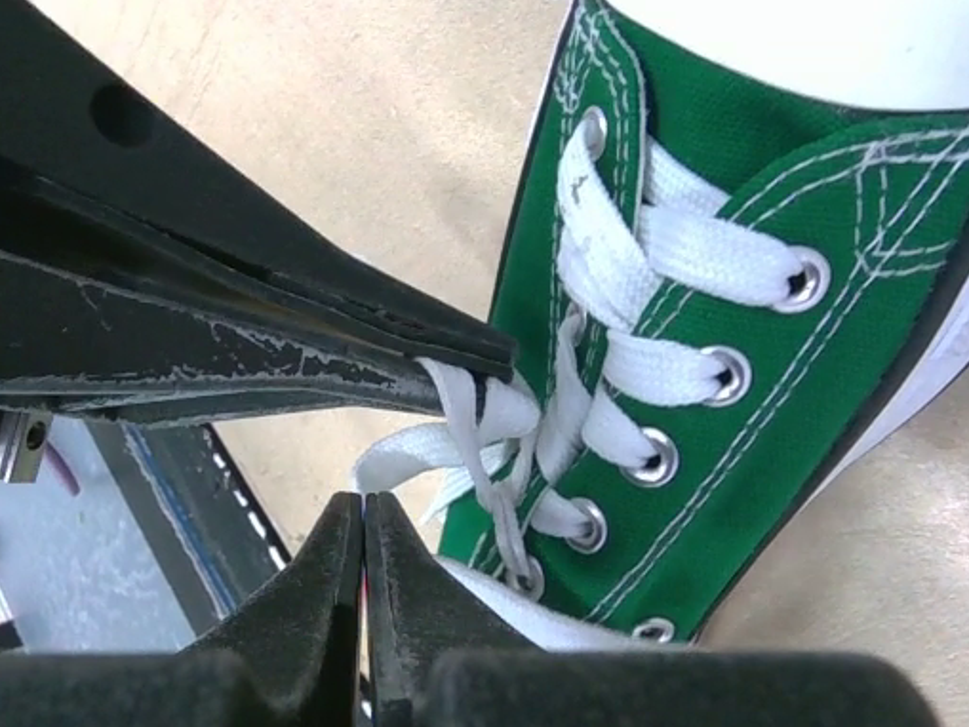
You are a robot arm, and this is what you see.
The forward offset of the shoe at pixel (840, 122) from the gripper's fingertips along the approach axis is 2 cm.
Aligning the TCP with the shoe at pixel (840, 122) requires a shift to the right.
